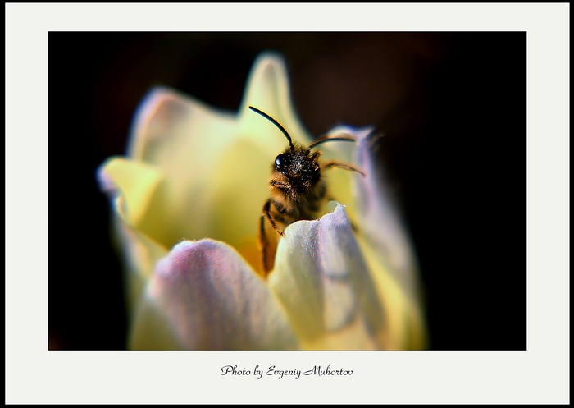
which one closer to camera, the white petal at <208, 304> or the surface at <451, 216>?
The nearer one is the white petal at <208, 304>.

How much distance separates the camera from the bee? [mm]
Around 70 mm.

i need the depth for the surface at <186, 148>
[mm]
Estimated at 81 mm.

